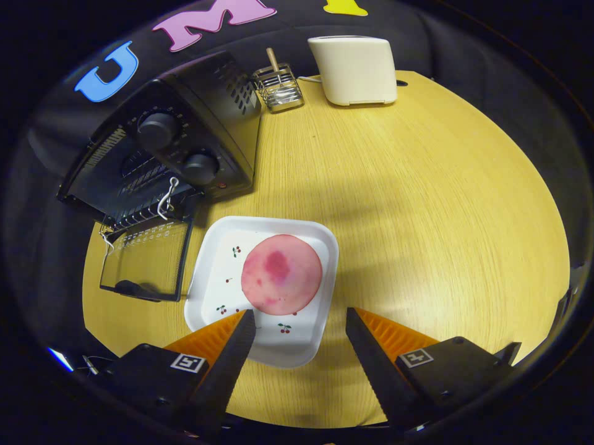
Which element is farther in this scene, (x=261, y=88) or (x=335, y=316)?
(x=261, y=88)

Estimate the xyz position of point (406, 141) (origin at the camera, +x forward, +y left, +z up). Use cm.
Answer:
(23.6, -15.3, 13.3)

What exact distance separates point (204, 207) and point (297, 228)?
15.1cm

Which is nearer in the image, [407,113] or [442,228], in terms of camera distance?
[442,228]

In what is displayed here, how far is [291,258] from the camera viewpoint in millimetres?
200

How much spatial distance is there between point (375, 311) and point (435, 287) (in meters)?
0.061

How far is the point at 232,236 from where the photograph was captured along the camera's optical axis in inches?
9.23

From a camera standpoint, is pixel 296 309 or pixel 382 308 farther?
pixel 296 309

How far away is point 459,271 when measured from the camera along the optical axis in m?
0.141

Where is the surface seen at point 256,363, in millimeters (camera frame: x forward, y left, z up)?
(152, 42, -161)

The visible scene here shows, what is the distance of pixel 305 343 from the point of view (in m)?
0.156

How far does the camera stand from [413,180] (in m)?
0.203

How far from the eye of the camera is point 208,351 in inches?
3.07

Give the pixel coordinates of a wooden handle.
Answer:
(273,59)

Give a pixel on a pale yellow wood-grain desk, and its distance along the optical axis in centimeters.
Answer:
(425,204), 18.5 centimeters

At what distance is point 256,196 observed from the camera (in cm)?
25.2

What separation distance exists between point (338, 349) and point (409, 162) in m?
0.252

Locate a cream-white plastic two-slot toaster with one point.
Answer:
(354,69)

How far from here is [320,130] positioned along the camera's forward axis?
0.948 ft

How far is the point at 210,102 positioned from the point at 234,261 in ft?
0.640
